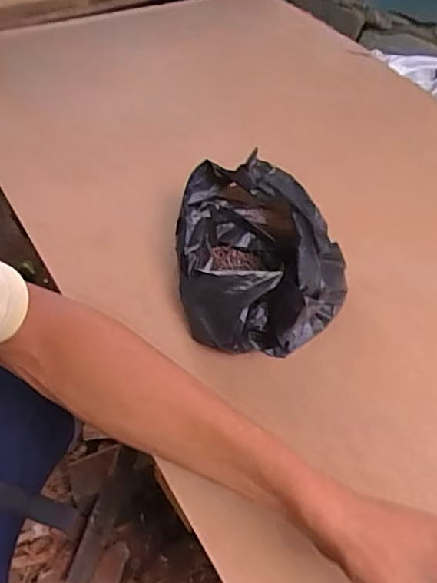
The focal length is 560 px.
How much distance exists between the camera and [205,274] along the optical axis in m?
0.540

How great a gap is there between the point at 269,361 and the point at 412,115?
0.513 meters

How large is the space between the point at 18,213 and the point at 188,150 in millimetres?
249

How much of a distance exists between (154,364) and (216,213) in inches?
9.79

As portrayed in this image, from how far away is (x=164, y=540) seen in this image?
29.12 inches

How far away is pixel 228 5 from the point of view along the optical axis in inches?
40.24

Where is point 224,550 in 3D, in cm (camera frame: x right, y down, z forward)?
(0.5, 20.0, 43.2)

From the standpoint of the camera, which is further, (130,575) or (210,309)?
(130,575)

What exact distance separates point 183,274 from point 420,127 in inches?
19.25

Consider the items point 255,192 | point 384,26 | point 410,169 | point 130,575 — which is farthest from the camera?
point 384,26

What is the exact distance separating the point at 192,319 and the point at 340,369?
150mm

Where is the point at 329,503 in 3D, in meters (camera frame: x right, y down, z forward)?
(0.068, 0.130, 0.347)

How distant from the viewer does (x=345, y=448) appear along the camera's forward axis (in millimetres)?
491

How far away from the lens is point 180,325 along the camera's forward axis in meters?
0.561

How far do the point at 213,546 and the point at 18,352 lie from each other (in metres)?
0.211

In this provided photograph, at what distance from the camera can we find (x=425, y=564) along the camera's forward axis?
32.9cm

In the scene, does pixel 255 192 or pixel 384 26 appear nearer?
pixel 255 192

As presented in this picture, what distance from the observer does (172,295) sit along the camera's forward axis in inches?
22.94

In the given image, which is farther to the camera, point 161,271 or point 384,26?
point 384,26

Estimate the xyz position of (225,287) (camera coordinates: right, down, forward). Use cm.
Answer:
(0.6, -0.3, 52.4)

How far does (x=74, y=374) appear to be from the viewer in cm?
38.8

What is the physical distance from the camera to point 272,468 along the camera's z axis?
1.189ft

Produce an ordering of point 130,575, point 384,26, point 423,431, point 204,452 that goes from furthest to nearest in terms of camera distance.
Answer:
1. point 384,26
2. point 130,575
3. point 423,431
4. point 204,452
